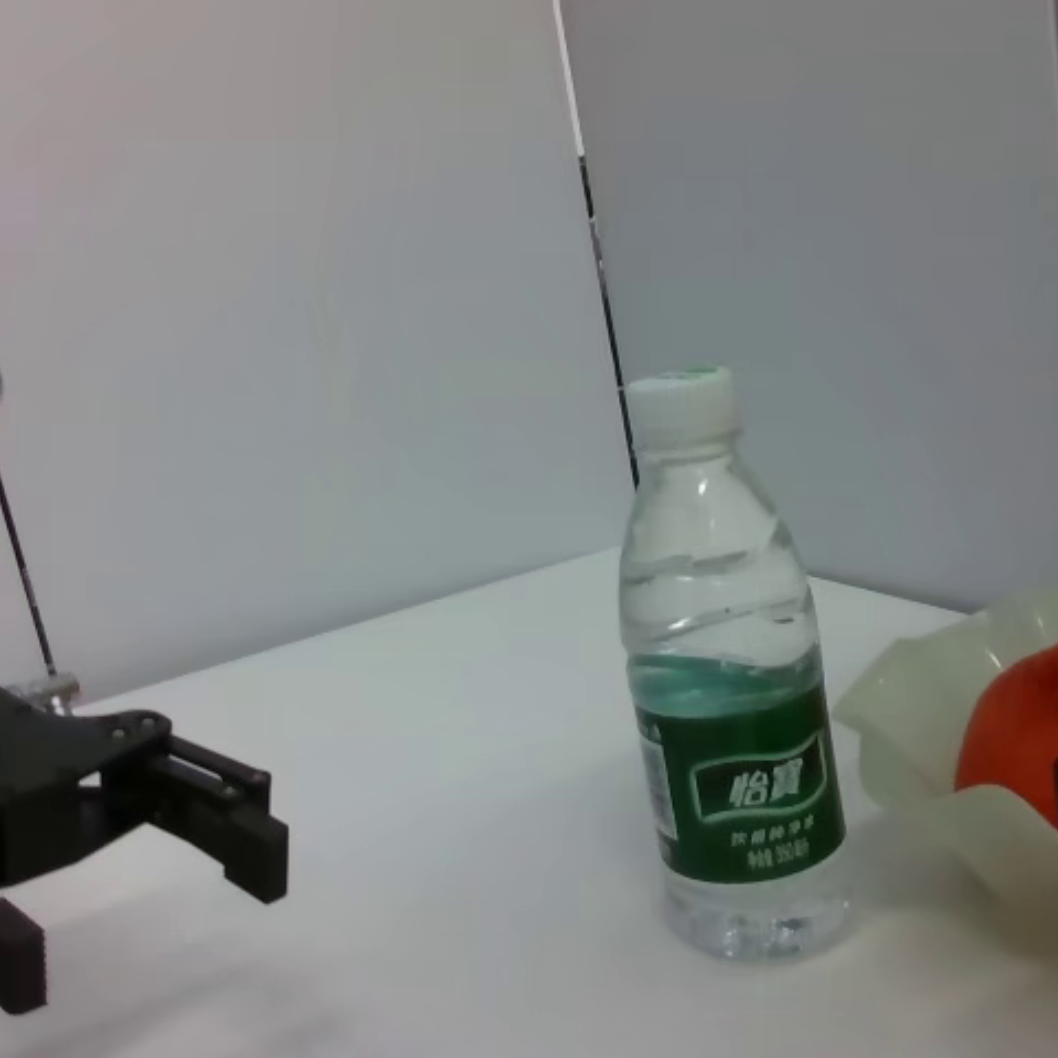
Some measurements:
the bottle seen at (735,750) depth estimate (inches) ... 15
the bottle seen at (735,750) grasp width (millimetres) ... 58
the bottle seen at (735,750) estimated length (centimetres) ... 18
